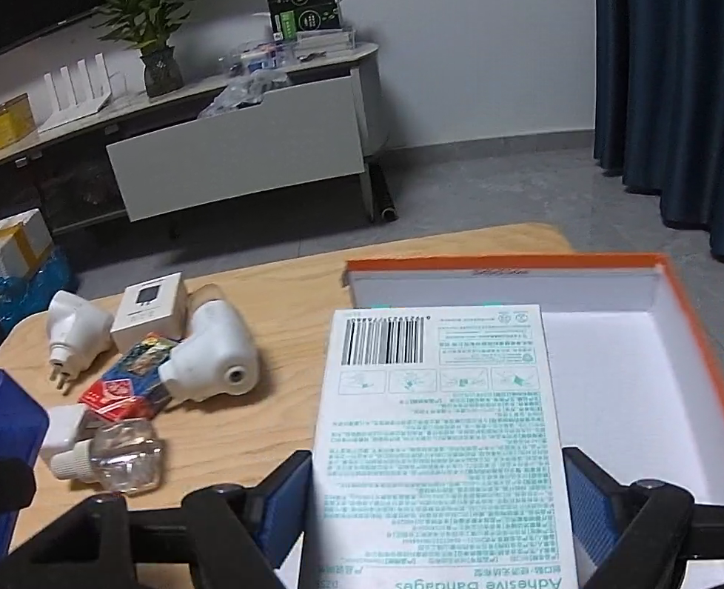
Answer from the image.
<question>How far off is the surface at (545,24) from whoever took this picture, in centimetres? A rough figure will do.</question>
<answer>146</answer>
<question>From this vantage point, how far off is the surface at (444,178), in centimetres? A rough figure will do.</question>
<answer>163</answer>
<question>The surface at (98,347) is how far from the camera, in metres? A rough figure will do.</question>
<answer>0.42</answer>
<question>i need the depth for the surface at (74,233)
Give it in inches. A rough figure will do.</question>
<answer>62</answer>
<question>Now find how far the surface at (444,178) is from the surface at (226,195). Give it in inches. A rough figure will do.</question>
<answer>27</answer>
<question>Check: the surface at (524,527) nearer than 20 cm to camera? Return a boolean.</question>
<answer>true</answer>
